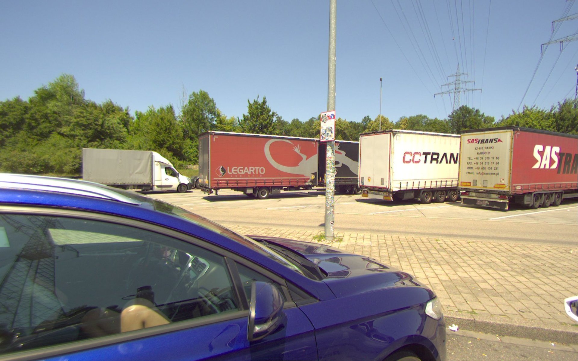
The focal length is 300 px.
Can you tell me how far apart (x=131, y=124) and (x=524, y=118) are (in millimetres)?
52958

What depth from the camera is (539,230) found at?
9162 millimetres

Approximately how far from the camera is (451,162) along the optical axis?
18.5m

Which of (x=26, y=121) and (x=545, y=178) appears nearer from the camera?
(x=545, y=178)

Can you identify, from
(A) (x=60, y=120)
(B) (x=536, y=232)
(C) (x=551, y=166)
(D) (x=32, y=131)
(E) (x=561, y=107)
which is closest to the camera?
(B) (x=536, y=232)

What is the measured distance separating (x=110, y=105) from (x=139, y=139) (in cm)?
1023

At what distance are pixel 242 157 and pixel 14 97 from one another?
133 feet

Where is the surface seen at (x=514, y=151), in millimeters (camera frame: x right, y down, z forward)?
(10891, -1447, 14447)

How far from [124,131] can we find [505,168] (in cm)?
4496

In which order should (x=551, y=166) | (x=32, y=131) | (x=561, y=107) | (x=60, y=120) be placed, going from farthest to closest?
(x=60, y=120) > (x=32, y=131) > (x=561, y=107) > (x=551, y=166)

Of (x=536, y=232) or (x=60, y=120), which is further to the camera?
(x=60, y=120)

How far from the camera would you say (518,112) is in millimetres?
39130

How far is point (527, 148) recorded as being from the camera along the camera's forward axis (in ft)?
49.6

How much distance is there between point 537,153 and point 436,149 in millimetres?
4847

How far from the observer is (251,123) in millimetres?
44005

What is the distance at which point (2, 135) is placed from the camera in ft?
120

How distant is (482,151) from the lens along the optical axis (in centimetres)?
1524

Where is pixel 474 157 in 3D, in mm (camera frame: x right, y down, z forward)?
(9620, -1279, 15572)

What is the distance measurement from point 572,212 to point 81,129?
1745 inches

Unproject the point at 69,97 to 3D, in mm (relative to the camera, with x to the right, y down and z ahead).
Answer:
(-30590, -11281, 41011)

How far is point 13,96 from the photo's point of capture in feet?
136

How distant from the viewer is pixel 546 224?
1032cm

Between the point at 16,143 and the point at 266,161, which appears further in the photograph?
the point at 16,143
